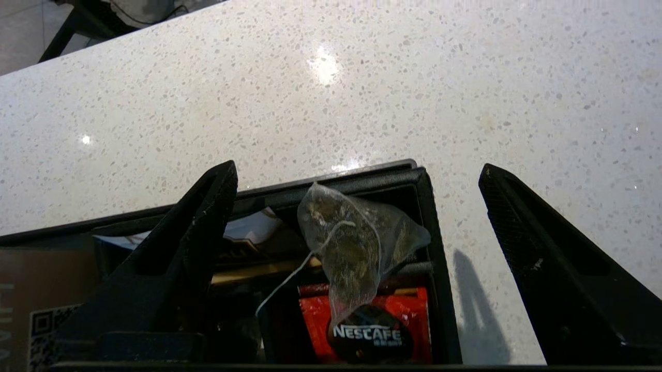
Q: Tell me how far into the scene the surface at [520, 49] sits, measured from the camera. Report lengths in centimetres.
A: 25.4 cm
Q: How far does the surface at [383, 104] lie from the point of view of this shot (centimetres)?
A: 26.7 cm
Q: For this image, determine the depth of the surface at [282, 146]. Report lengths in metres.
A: 0.269 m
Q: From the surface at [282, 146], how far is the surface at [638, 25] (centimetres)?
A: 27.7 cm
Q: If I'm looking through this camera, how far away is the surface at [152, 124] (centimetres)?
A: 28.8 cm
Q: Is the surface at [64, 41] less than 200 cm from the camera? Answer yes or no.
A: yes
